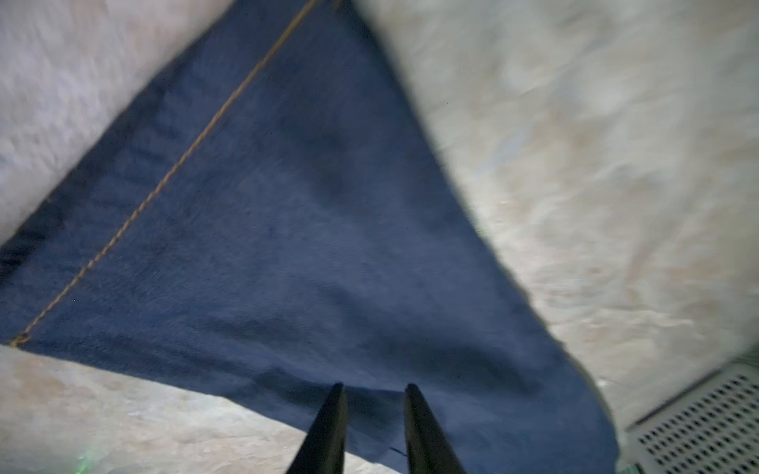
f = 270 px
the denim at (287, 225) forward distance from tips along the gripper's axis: 5.3 cm.
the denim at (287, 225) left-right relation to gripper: Left.
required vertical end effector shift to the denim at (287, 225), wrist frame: 3.7 cm up.
